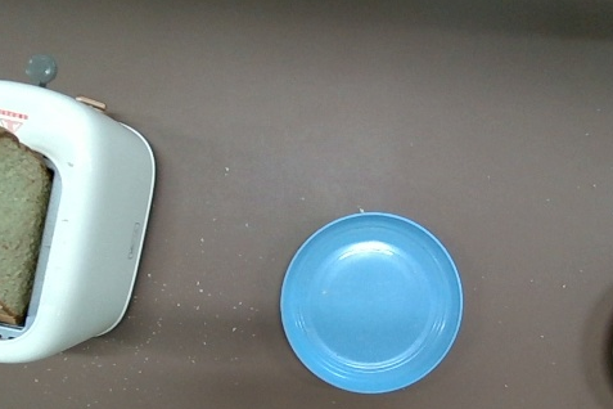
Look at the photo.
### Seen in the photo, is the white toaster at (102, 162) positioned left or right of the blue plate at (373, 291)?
left

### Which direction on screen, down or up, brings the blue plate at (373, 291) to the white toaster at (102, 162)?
up

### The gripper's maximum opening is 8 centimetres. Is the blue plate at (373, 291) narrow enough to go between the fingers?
nope

